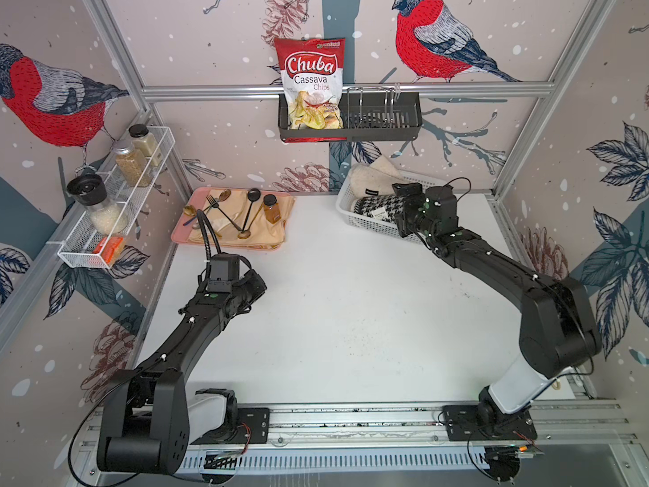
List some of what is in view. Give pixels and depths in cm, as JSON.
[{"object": "large jar black lid", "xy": [89, 190], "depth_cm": 64.7}, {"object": "small amber spice bottle", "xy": [272, 214], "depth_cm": 109.9}, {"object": "black gold fork", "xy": [211, 200], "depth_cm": 120.3}, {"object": "spice jar silver lid", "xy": [132, 164], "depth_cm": 76.3}, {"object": "black ladle spoon", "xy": [254, 195], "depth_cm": 121.6}, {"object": "small orange box", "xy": [108, 248], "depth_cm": 66.8}]
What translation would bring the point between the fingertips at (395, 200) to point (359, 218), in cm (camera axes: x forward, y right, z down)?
14.9, -8.6, 5.2
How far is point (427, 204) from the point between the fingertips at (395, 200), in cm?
19.9
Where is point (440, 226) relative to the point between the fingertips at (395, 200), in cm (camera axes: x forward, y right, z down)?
-20.7, 5.5, 7.0
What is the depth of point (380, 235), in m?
1.080
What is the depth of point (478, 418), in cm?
73.0
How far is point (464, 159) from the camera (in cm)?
119.6
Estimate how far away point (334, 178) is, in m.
1.241
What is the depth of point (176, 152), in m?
1.126
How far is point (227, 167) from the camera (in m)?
1.197
